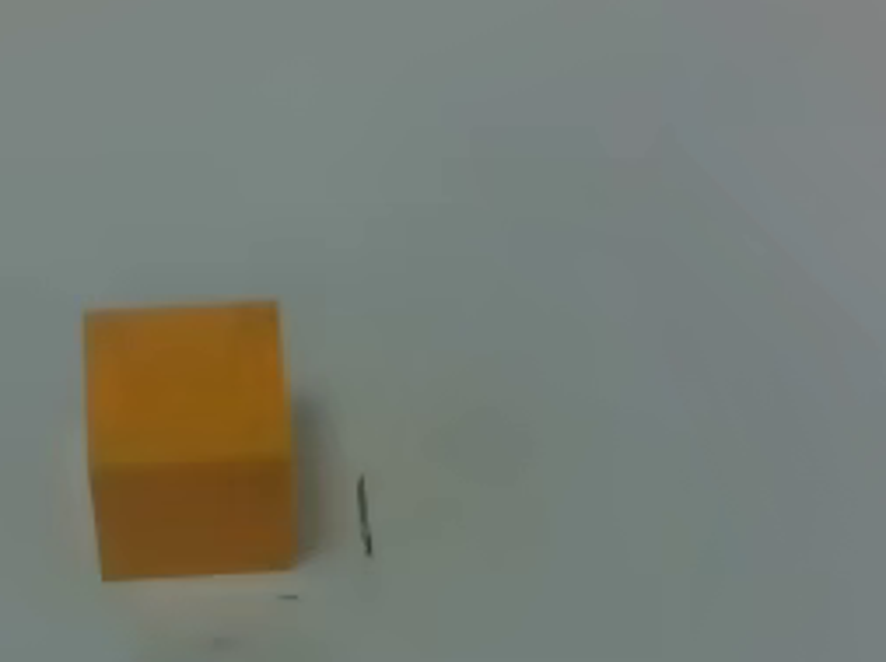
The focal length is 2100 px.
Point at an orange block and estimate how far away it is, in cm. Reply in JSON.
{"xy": [194, 492], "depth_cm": 41.1}
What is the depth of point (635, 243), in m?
0.483
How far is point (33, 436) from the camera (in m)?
0.455
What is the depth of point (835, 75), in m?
0.515
